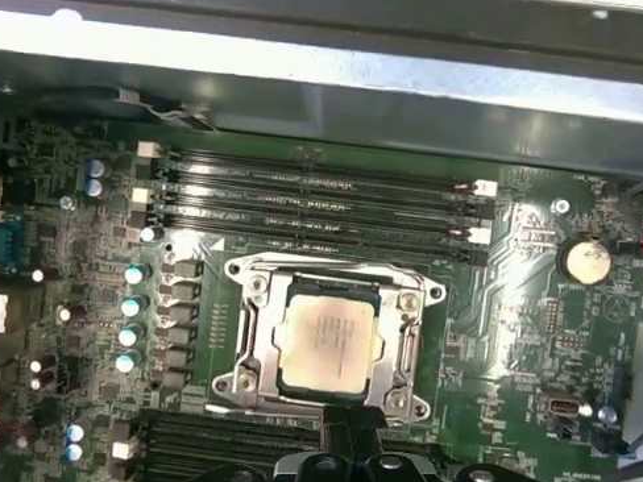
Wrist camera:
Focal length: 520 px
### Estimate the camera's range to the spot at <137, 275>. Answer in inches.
9.5 inches.

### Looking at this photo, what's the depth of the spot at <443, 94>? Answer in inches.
3.7 inches.

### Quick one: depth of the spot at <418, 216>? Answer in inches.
9.5 inches.

